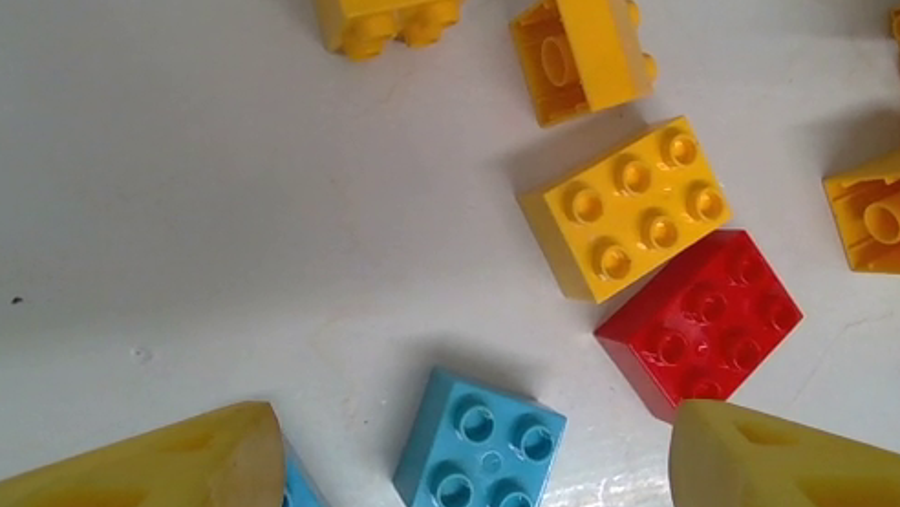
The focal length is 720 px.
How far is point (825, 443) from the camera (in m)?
0.076
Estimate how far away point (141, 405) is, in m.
0.167
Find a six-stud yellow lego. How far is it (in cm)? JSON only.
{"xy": [628, 205], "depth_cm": 18.7}
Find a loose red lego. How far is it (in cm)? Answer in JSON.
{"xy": [701, 323], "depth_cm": 19.1}
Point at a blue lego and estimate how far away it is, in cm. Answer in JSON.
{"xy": [482, 453], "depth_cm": 17.1}
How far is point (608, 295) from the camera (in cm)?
18.4
